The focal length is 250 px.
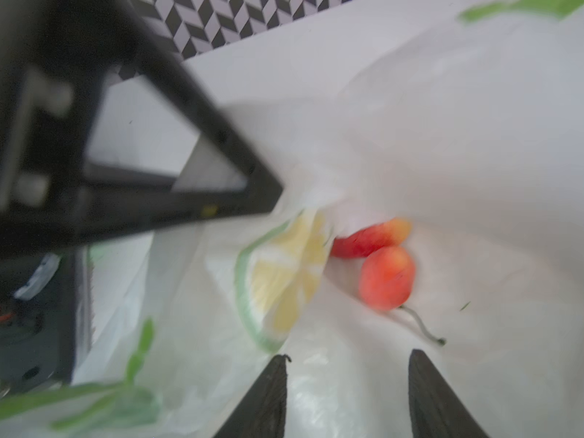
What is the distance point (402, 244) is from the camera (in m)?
0.195

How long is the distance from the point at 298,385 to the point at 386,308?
0.075 m

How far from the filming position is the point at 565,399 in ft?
0.429

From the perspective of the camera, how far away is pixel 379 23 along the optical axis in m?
0.380

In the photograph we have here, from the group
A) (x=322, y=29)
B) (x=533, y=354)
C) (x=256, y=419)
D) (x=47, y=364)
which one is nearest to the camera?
(x=256, y=419)

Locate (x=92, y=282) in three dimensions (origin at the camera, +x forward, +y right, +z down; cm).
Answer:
(22.2, -16.2, 4.9)

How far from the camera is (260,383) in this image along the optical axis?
7.7cm

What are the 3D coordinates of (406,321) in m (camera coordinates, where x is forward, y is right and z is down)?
(0.166, 0.082, 0.068)

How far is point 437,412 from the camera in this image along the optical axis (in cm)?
5.9

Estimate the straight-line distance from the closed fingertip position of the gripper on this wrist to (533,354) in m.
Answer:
0.158

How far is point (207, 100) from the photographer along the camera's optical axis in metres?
0.080

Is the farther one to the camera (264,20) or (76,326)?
(264,20)

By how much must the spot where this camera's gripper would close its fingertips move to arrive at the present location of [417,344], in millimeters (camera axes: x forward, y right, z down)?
(65, 70, 27)

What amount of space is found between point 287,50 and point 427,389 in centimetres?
41.8

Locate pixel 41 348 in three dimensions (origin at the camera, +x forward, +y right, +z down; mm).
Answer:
(197, -178, 87)

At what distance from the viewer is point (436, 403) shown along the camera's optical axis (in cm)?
6.1

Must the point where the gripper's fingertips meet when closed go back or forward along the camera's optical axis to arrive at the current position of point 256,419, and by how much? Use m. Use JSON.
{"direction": "back", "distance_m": 0.028}

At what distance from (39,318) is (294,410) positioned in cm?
20.6

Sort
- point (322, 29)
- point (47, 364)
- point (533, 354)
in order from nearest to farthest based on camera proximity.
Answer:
point (533, 354) < point (47, 364) < point (322, 29)

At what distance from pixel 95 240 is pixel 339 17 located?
0.480 m

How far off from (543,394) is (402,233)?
127mm

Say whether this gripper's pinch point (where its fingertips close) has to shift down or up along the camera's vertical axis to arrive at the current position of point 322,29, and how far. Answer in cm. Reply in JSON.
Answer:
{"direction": "up", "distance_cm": 33.5}

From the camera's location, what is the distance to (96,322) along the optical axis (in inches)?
8.01

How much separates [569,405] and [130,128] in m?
0.457

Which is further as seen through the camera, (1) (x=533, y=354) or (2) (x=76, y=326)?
(2) (x=76, y=326)

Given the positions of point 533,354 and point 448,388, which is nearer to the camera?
point 448,388

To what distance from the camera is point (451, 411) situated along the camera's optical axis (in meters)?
0.057
